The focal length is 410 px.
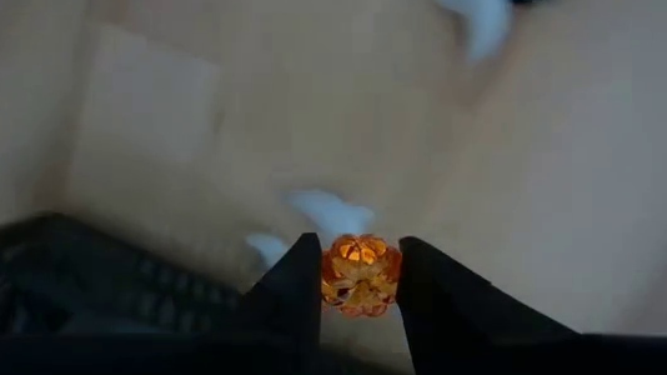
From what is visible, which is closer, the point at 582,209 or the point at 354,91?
the point at 354,91

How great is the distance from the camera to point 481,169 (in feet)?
0.529

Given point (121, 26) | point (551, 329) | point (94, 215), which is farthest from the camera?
point (94, 215)

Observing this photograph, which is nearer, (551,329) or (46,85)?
(551,329)

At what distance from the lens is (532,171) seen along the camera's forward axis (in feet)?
0.537

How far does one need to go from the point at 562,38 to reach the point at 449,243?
0.087 meters

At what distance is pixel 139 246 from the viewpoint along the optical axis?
0.514 ft

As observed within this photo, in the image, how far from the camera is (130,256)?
0.146 m

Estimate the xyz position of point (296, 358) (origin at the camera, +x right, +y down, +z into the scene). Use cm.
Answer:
(-0.6, 2.8, 6.7)

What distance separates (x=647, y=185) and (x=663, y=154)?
0.014 m

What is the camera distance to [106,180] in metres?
0.148

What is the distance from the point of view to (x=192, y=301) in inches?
5.64

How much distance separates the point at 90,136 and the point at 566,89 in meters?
0.175

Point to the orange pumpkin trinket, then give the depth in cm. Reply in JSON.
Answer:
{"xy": [360, 274], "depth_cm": 9.8}

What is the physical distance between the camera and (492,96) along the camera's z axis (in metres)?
0.151

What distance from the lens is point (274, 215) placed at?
6.28 inches

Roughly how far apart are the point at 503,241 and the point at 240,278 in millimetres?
111

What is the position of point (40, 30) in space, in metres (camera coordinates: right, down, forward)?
(-0.097, -0.052, 0.128)
